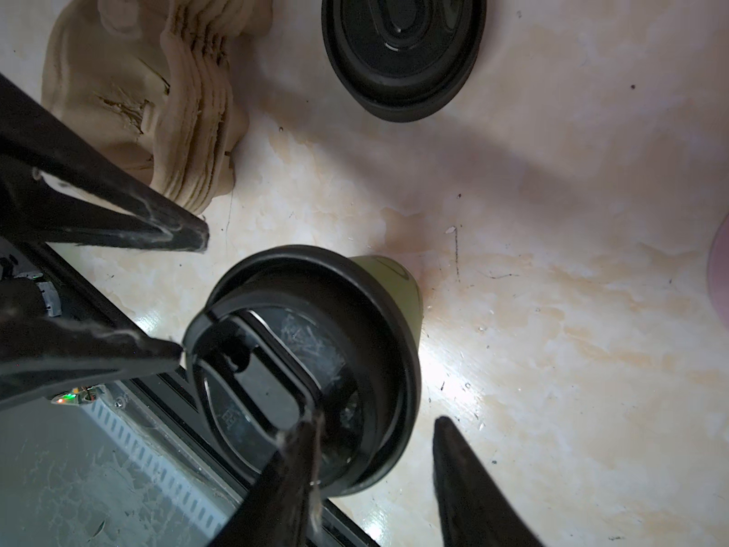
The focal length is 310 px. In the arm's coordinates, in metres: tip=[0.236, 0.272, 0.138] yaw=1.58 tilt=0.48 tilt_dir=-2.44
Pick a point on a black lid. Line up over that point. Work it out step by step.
Black lid: pixel (400, 46)
Where the gripper would land: (370, 427)
Error right in the image ≈ -0.009 m, ignoring height (the point only appears right of the landing spot because of the viewpoint)
Error up in the image ≈ 0.145 m
Image right, in the arm's axes = (cos(yaw), sin(yaw)) = (cos(1.58), sin(1.58)) = (-0.009, 1.000)
Image up, in the arm's axes = (-sin(yaw), cos(yaw)) = (-1.000, -0.009)
Move = error right × image right + error up × image up = -0.009 × (-0.009, 1.000) + 0.145 × (-1.000, -0.009) = (-0.145, -0.010) m
Goal = tip + move = (0.236, 0.272) + (-0.145, -0.010) = (0.091, 0.262) m
Distance to move = √((-0.145)² + (-0.010)²) = 0.145 m
Lined up to begin with (within 0.02 m)? 0.145 ≥ 0.02, so no
